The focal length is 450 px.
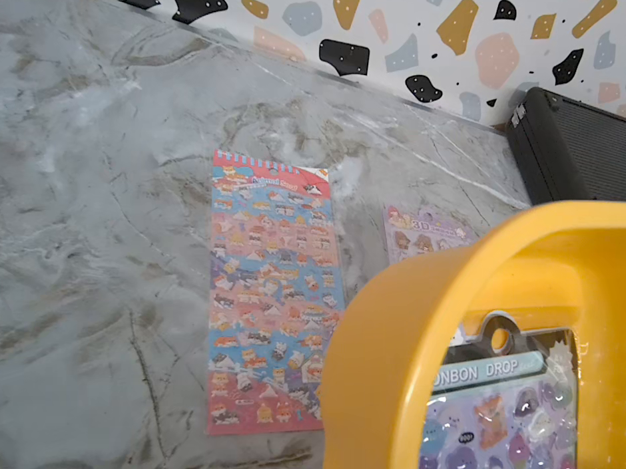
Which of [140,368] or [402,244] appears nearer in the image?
[140,368]

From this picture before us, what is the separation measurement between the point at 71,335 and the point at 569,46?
0.549 m

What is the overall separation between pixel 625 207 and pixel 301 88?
0.398m

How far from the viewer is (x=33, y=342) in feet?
0.884

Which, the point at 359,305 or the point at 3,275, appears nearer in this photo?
the point at 359,305

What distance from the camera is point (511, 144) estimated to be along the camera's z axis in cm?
52.6

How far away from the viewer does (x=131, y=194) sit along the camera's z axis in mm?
345

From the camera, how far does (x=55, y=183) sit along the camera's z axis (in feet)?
1.102

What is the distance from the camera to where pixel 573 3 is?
474 mm

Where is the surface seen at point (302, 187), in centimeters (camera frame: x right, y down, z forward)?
(-0.5, -3.4, 39.2)

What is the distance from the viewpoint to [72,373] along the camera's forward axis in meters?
0.263

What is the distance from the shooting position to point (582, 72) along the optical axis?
0.527 metres

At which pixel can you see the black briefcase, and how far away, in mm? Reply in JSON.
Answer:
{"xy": [619, 165], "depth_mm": 458}

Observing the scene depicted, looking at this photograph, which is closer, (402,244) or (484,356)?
(484,356)

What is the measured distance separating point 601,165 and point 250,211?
36.6 centimetres

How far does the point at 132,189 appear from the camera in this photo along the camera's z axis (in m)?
0.348

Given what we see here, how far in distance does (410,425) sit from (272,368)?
227 mm

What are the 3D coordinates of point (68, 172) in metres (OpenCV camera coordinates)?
(-0.155, -0.034, 0.344)
